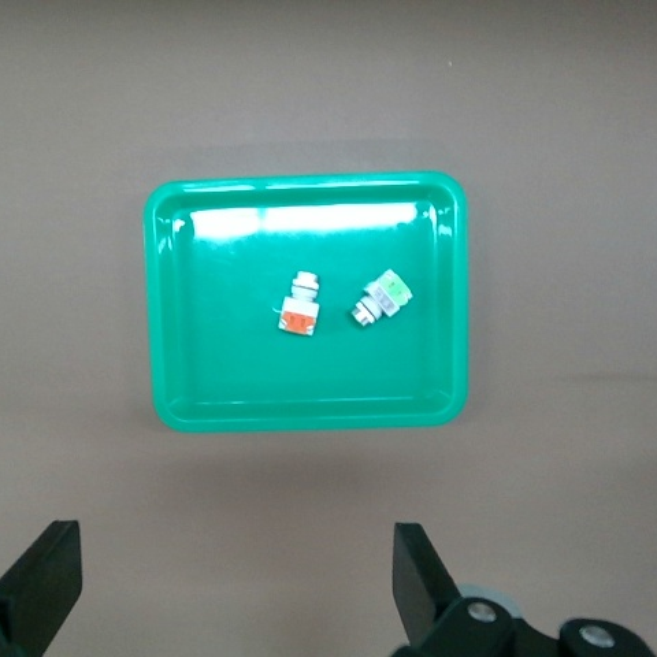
(1) Give me the width of the green tray at (227, 242), please. Round it. Reply in plain English.
Solution: I'd put it at 0.33 m.
(2) Estimate depth: the green tray at (227, 242). Round it. Reply in plain English.
Solution: The green tray at (227, 242) sits about 0.58 m away.
